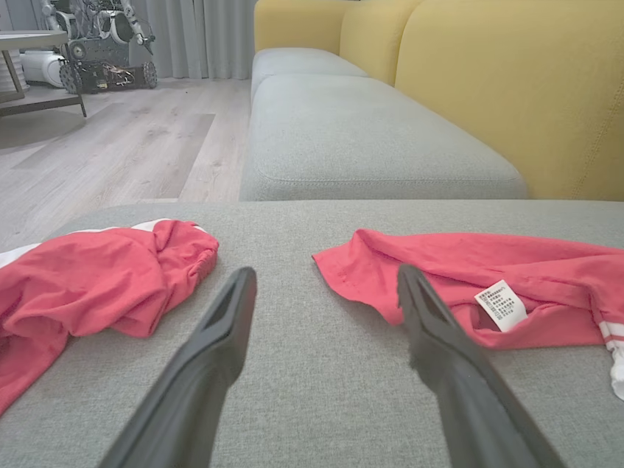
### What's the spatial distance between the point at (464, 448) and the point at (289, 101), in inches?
~41 inches

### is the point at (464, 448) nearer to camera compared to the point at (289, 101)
Yep

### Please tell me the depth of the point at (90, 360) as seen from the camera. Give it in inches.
I'd estimate 10 inches.

